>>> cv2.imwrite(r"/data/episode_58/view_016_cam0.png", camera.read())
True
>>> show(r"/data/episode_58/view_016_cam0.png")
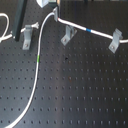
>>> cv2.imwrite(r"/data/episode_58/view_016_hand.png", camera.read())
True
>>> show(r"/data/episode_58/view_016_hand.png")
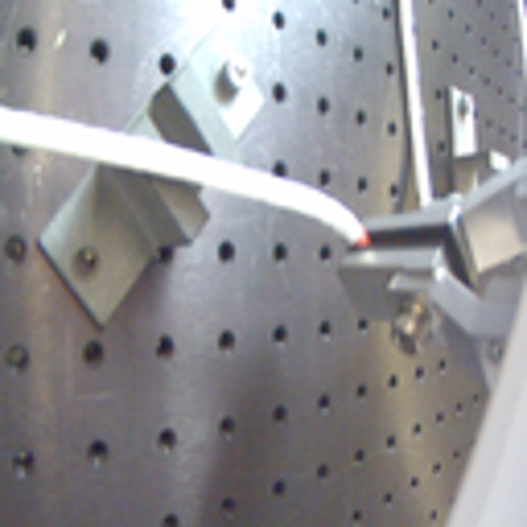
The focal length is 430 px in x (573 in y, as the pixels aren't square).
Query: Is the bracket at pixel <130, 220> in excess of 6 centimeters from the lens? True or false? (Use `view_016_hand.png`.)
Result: true
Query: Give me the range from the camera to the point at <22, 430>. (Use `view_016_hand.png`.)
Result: about 11.6 centimeters
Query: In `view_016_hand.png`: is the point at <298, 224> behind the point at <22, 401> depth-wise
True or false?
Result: true
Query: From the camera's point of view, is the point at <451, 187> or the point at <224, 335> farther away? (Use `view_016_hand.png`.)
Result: the point at <451, 187>
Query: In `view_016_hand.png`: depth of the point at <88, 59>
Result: about 12.8 centimeters
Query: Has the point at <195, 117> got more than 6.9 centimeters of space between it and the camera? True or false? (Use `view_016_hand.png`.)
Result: true
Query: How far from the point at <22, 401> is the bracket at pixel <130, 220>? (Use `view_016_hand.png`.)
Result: about 5.5 centimeters
